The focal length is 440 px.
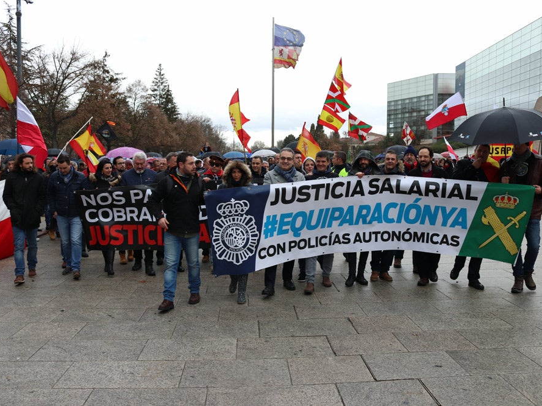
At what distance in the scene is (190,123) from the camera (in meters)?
63.2

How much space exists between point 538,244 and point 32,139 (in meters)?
8.49

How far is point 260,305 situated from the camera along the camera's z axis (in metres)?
5.49

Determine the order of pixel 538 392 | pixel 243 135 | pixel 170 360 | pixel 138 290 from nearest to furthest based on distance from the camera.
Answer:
pixel 538 392 < pixel 170 360 < pixel 138 290 < pixel 243 135

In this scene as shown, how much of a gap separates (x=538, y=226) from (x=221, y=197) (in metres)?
4.17

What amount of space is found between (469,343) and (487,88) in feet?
218

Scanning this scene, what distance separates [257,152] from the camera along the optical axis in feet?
46.2

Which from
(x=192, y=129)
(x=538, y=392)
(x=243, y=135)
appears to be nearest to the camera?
(x=538, y=392)

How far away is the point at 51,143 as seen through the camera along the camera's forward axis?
32.0 meters

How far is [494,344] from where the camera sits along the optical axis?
4215 mm

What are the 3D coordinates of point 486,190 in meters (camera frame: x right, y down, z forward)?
(2.89, -0.17, 5.88)

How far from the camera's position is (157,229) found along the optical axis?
286 inches

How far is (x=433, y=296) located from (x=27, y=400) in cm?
474

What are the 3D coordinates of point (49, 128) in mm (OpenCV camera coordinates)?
(-14992, -5065, 29363)

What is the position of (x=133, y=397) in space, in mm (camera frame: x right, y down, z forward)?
(-1045, 1474, 3301)

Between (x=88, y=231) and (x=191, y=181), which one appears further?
(x=88, y=231)

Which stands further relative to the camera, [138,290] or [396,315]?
[138,290]

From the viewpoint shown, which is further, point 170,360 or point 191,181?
point 191,181

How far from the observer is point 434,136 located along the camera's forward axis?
72.8 metres

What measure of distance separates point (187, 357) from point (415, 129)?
7324cm

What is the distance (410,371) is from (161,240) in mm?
4691

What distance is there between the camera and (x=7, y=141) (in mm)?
15446

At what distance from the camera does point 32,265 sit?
6872 millimetres
